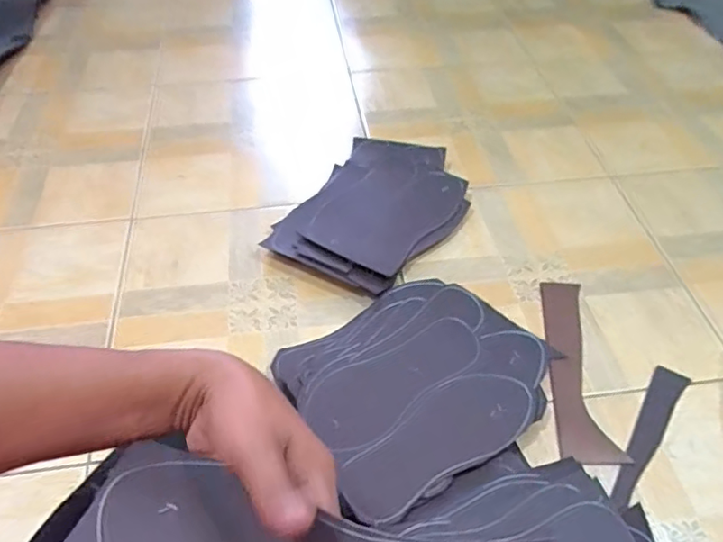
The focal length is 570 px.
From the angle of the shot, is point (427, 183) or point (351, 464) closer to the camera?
point (351, 464)

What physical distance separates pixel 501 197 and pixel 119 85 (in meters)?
0.821

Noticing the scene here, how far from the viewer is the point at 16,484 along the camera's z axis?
623 mm

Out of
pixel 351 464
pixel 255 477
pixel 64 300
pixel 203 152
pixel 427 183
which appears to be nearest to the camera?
pixel 255 477

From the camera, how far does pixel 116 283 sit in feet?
2.659

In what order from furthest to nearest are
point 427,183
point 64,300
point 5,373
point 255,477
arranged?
point 427,183 > point 64,300 > point 5,373 > point 255,477

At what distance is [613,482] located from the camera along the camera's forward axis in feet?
2.064

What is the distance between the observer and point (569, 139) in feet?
3.387

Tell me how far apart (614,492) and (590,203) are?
0.478 metres

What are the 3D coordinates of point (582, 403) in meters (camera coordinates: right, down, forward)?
(0.269, 0.162, 0.690)

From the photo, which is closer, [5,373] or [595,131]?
[5,373]

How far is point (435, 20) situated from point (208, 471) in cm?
122.6

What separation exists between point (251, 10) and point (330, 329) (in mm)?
984

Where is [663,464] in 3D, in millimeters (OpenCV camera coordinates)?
(342, 219, 643)

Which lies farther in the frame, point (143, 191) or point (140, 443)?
point (143, 191)

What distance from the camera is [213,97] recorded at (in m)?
1.115

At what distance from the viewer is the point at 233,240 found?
2.839ft

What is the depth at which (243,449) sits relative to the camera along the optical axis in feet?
1.043

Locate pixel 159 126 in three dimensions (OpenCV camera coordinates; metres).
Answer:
(-0.380, -0.272, 1.066)

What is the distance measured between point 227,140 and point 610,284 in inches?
27.14

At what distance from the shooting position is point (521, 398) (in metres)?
0.651

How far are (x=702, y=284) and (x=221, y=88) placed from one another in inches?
36.60

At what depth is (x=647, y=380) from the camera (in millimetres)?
712
